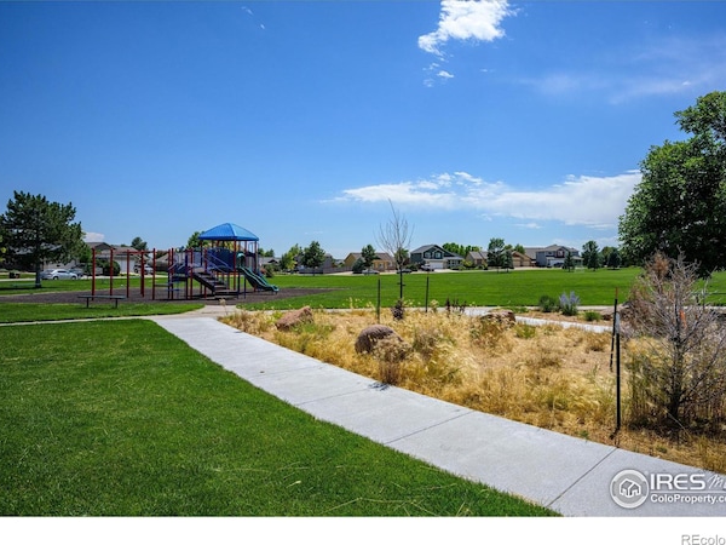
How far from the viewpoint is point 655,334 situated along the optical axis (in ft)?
18.1

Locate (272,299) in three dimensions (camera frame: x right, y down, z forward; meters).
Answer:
(-4.92, 1.50, 23.79)

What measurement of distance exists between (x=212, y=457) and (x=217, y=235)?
86.5 feet

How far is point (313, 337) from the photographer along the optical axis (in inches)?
404

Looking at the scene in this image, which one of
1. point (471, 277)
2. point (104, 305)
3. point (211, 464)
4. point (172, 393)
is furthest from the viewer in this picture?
point (471, 277)

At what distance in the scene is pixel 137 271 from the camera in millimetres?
65306

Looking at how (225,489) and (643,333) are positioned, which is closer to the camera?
(225,489)

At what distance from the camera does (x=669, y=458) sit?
4237mm

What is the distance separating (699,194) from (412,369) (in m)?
12.9

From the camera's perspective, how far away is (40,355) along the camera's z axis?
351 inches

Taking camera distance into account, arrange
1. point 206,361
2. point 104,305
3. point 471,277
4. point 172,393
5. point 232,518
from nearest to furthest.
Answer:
point 232,518 < point 172,393 < point 206,361 < point 104,305 < point 471,277

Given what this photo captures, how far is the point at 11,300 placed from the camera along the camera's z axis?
893 inches

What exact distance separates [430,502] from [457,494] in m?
0.26

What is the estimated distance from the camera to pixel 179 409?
18.2 feet

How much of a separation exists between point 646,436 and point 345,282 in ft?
138

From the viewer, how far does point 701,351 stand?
504 cm

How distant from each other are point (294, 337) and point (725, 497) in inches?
333

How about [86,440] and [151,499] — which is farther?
[86,440]

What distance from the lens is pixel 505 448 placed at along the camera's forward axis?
4355mm

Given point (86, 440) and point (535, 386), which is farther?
point (535, 386)

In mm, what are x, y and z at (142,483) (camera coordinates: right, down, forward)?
(-1836, 1758, 3642)

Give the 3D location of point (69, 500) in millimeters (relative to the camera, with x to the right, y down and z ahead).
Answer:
(-2271, 1767, 3401)

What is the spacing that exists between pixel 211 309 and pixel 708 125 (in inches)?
783
